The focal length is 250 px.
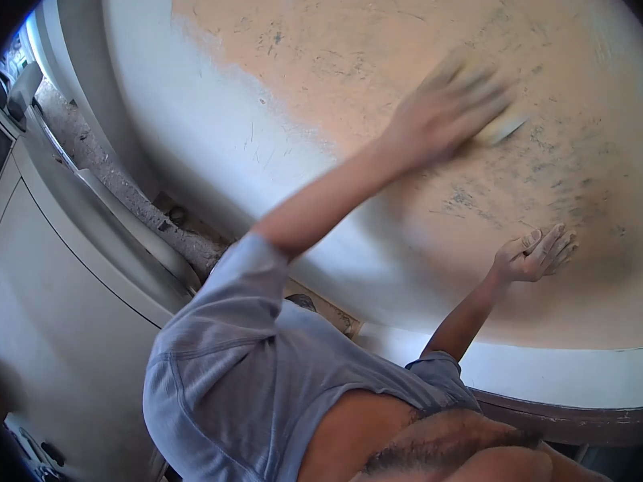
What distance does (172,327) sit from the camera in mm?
168

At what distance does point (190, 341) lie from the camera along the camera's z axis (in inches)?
6.36

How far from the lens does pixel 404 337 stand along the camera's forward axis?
4.102ft

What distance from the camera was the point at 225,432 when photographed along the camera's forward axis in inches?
4.82

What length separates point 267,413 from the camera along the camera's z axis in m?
0.145

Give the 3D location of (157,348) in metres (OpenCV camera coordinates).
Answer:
(-0.130, 0.084, 0.149)

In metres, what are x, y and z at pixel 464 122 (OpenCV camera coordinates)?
(0.132, -0.111, 0.181)

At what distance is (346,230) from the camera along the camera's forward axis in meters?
0.585

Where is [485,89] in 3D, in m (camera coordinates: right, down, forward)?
(0.148, -0.140, 0.156)

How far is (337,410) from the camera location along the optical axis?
0.165 meters

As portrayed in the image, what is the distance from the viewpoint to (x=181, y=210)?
1.622 metres

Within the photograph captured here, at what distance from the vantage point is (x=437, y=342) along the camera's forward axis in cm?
42.7
